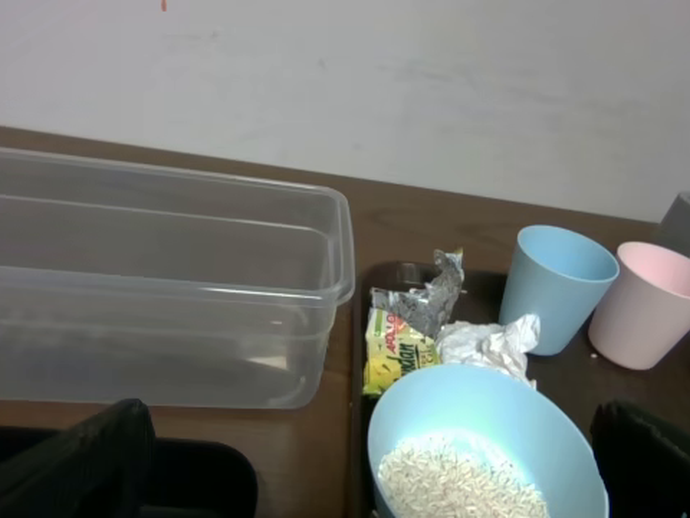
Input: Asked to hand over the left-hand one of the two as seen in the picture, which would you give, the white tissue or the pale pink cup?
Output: the white tissue
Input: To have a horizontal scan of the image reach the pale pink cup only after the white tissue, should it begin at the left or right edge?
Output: left
